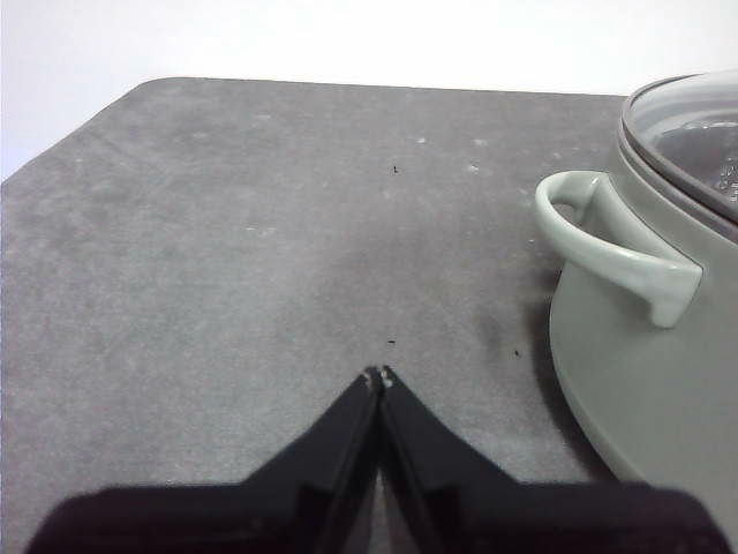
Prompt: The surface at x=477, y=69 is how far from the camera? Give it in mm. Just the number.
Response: 732

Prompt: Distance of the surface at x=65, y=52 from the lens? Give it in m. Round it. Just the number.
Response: 0.73

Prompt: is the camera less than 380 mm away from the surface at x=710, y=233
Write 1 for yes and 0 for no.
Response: 1

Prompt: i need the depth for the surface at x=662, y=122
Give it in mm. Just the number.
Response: 260

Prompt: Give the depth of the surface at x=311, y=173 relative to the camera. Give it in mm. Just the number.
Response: 493

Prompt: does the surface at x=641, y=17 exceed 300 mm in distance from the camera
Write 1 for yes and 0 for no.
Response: 1

